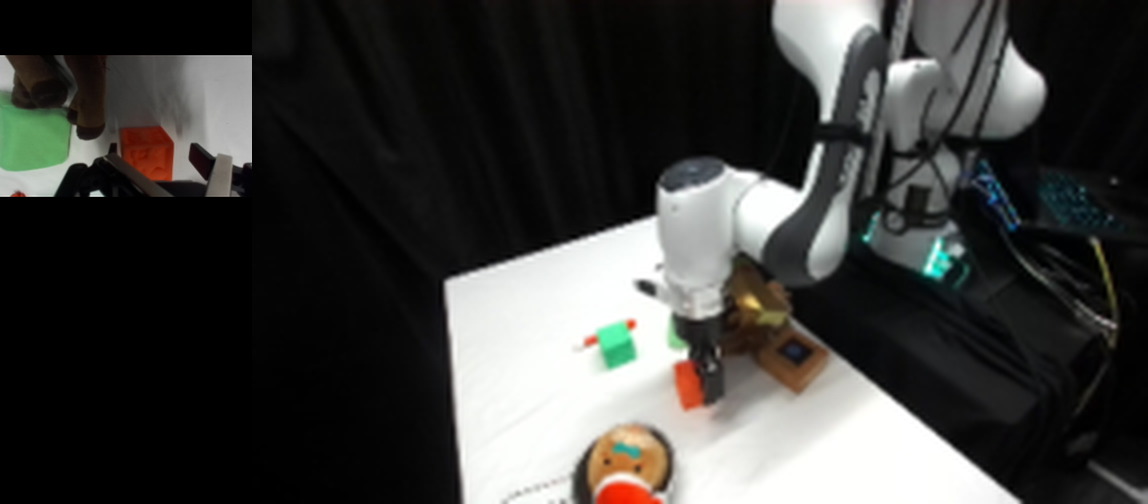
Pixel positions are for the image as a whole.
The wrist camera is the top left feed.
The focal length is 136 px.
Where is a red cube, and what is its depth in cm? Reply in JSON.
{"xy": [148, 152], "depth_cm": 13.9}
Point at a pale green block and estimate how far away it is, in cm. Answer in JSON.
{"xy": [34, 137], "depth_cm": 14.6}
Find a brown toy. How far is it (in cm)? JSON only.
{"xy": [85, 90], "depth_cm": 11.5}
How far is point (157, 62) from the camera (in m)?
0.157
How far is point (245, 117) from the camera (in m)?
0.179
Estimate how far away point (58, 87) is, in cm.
11.4
